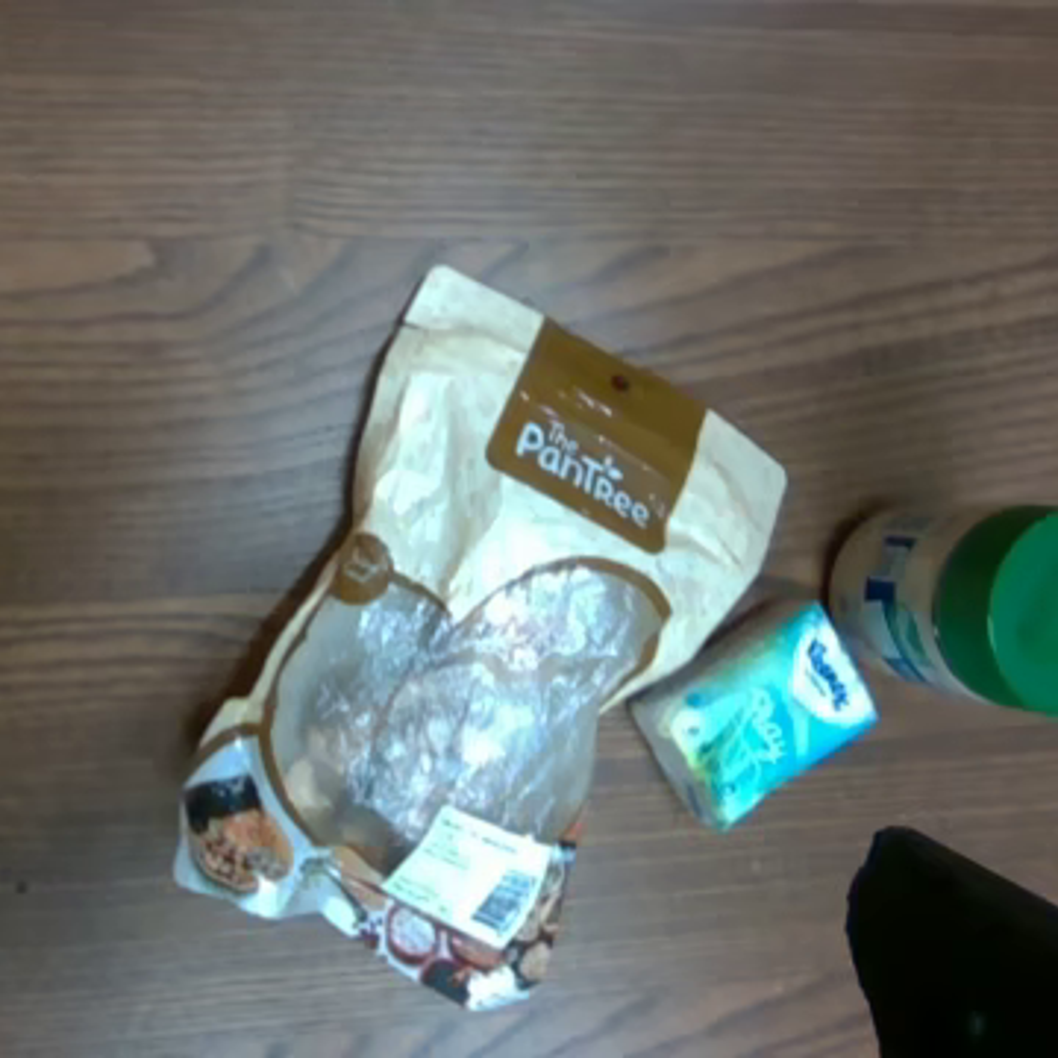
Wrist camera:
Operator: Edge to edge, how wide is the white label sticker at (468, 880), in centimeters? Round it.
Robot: 4 centimeters
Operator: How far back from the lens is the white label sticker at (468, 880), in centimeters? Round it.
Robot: 31 centimeters
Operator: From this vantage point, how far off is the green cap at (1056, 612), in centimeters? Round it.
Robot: 29 centimeters
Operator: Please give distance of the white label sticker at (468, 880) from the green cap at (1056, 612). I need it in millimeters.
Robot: 199 millimeters
